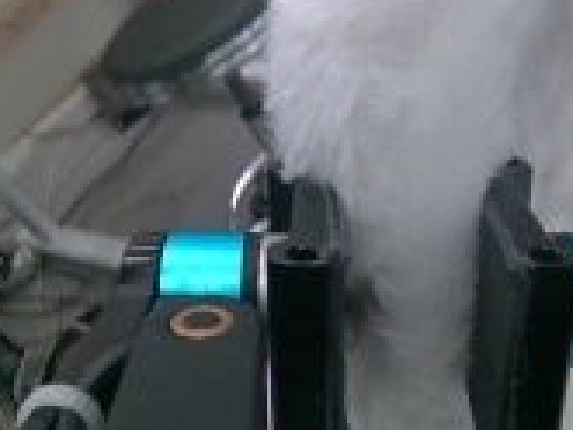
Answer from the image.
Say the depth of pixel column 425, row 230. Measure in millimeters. 96 mm
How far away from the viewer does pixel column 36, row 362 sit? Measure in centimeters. 153.1 cm
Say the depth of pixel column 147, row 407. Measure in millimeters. 62 mm
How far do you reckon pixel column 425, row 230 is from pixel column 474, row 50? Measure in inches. 0.9 in
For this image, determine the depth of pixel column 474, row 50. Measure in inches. 3.7 in
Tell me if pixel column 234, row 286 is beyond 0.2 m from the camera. no
